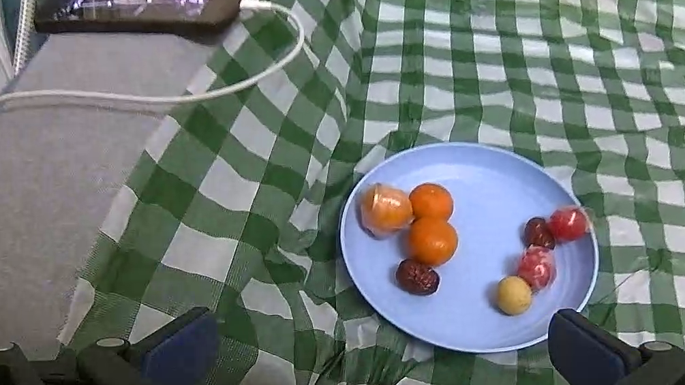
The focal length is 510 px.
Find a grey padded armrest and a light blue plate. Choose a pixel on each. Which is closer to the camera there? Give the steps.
Grey padded armrest: pixel (10, 250), depth ~ 19.5 cm
Light blue plate: pixel (498, 188), depth ~ 43.7 cm
Depths: 19.5 < 43.7
Closer to the camera: grey padded armrest
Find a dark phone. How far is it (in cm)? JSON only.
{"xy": [123, 3], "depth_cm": 32.3}
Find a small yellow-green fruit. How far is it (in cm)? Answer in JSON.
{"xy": [513, 293], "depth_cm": 35.0}
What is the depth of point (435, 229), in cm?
37.6
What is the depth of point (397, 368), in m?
0.311
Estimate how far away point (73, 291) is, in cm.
19.4
